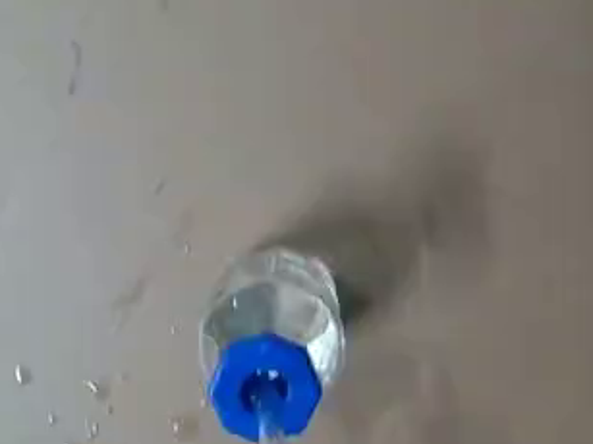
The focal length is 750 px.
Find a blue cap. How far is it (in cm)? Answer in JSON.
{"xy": [265, 373], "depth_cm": 24.3}
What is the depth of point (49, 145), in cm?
31.7
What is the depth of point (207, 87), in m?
0.314
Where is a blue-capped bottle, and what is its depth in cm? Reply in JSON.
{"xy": [273, 331], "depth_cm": 24.9}
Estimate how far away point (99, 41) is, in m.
0.307
